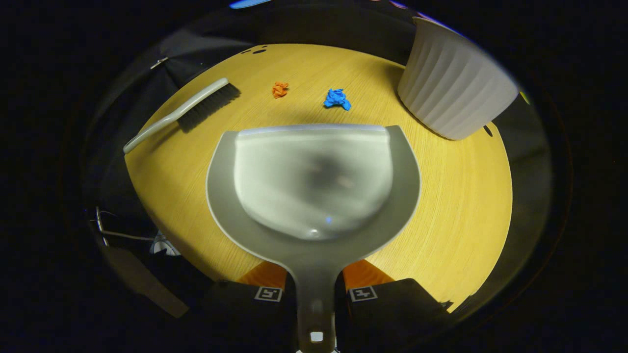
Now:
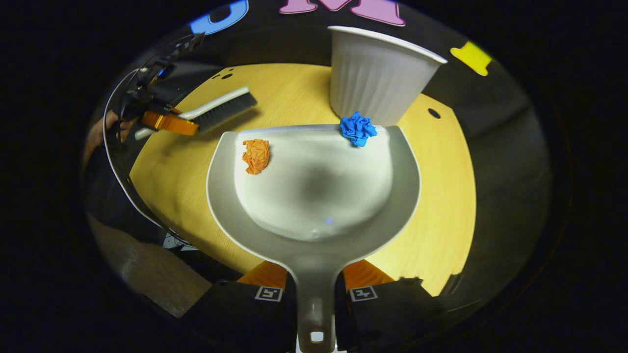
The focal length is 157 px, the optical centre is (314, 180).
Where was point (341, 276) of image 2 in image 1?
on the gripper
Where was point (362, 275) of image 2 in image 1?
on the gripper
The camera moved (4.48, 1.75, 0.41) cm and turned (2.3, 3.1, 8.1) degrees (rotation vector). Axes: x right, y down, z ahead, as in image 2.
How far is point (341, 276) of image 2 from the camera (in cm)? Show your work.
Match in image 1: it moves with the camera, so can't triangulate
Depth ≈ 8.8 cm
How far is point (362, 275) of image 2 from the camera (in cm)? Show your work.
Match in image 1: it moves with the camera, so can't triangulate
Depth ≈ 8.5 cm
